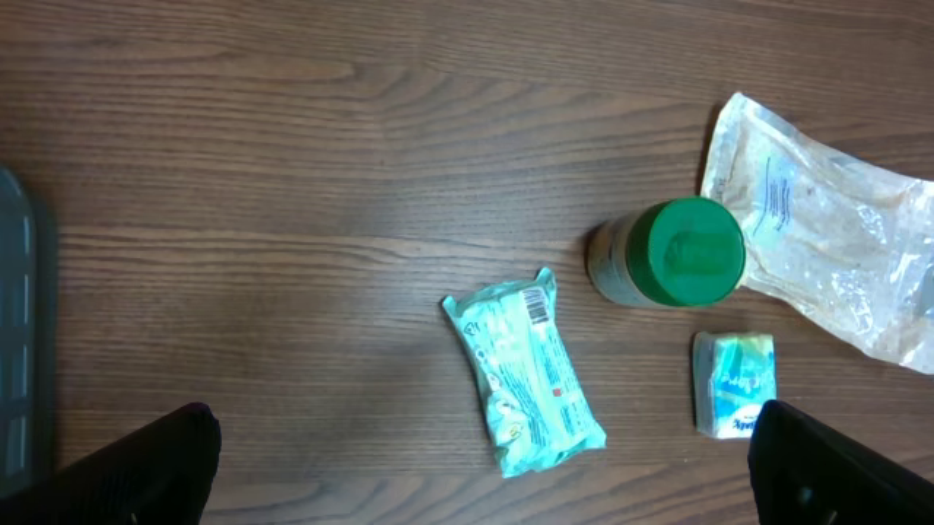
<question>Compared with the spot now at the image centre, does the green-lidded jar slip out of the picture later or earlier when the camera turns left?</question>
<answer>earlier</answer>
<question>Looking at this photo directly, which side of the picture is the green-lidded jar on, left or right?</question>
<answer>right</answer>
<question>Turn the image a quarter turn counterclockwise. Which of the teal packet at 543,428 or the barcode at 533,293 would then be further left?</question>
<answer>the barcode</answer>
